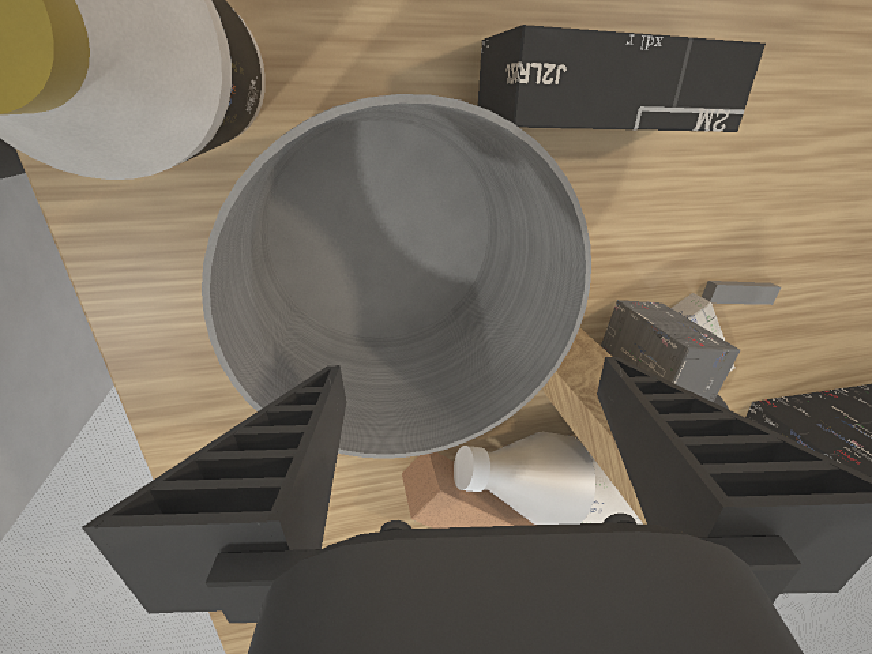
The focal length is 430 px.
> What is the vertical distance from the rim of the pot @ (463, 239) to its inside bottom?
approximately 9.5 cm
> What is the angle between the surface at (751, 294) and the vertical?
approximately 90 deg
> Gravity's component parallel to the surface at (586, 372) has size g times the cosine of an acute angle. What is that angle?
approximately 0 deg
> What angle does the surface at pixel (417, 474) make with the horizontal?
approximately 90 deg
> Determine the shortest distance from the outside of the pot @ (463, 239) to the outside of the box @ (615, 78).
approximately 0.9 cm
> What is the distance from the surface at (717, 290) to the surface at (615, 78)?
approximately 19.7 cm
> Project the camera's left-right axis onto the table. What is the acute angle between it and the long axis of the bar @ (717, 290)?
approximately 7 deg
